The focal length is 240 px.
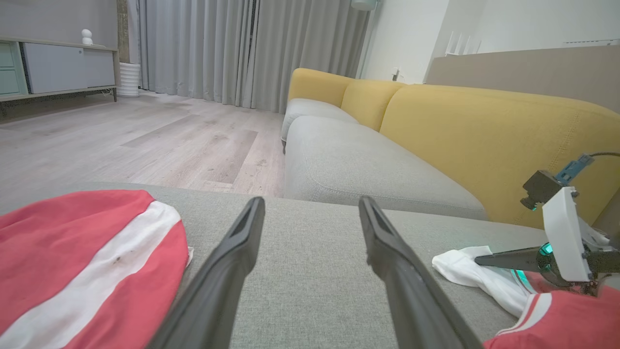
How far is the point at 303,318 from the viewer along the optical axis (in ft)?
0.655

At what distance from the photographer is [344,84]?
2598 millimetres

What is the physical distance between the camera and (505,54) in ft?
3.582

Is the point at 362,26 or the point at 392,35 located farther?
the point at 362,26

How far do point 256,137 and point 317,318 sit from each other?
2018mm

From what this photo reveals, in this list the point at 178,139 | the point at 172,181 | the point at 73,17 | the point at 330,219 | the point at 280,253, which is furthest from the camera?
the point at 73,17

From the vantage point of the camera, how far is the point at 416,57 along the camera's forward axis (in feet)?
6.061

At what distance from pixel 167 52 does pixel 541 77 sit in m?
3.790

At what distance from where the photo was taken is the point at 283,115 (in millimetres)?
3425

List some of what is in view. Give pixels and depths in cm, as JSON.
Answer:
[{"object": "yellow sofa", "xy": [484, 135], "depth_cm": 78.8}]

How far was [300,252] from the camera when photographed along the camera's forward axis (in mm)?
273

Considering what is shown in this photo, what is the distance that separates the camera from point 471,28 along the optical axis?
160.1 centimetres

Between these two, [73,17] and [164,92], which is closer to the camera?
[73,17]

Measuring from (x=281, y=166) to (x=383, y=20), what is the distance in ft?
7.505

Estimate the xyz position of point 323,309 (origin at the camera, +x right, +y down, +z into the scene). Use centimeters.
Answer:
(1.2, 11.1, 21.1)

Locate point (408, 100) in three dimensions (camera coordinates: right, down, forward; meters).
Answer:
(0.562, -0.486, 1.342)

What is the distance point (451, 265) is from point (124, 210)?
1.205 ft

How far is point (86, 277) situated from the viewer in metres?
0.173
